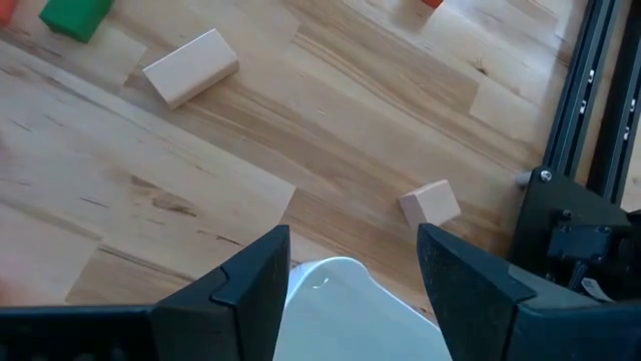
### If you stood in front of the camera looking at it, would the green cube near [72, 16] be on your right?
yes

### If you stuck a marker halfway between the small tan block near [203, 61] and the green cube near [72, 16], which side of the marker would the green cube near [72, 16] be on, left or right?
left

